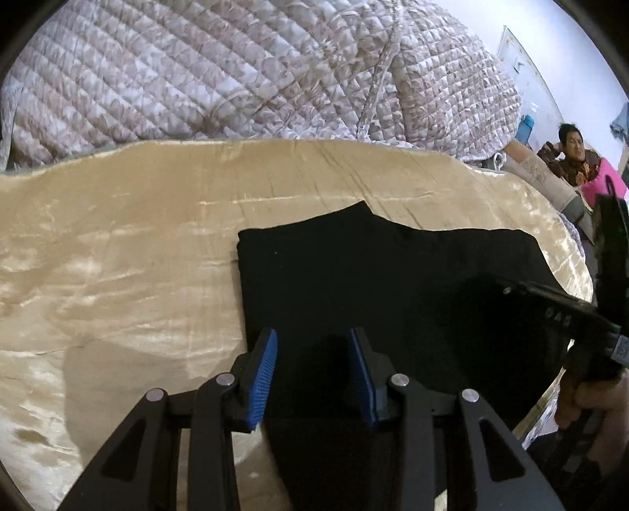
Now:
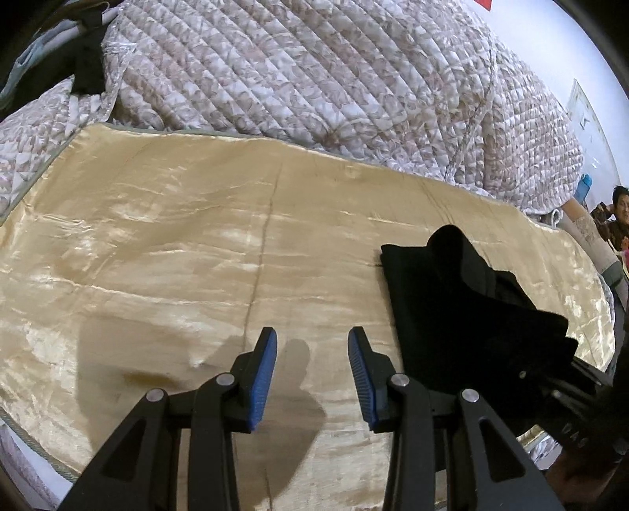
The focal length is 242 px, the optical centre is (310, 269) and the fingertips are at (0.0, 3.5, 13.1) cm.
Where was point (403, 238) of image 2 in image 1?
[280, 215]
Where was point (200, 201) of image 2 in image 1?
[67, 233]
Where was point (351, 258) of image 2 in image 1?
[197, 260]
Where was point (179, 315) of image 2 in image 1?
[36, 368]
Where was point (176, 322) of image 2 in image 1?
[36, 375]
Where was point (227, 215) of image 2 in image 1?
[74, 244]
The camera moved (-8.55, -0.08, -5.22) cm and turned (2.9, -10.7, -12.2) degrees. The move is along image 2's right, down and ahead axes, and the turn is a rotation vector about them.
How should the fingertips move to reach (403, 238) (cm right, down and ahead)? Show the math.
Same point in image 1: (280, 215)
Lens distortion: too large to triangulate
Estimated depth: about 26.1 cm
Right of the camera: about 10.6 cm
Down from the camera: about -3.6 cm
From the fingertips = (right, down, depth) - fingertips = (10.6, -3.6, 26.1) - (0.0, 3.5, 13.1) = (10.6, -7.1, 13.0) cm
Would the fingertips close on that exact spot? no
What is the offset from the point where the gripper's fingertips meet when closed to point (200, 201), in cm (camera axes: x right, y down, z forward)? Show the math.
Same point in image 1: (67, 233)
Lens distortion: too large to triangulate
Estimated depth: about 23.9 cm
Right of the camera: about -12.1 cm
Down from the camera: about -7.5 cm
From the fingertips = (right, down, depth) - fingertips = (-12.1, -7.5, 23.9) - (0.0, 3.5, 13.1) = (-12.1, -11.0, 10.8) cm
Would the fingertips close on that exact spot? no
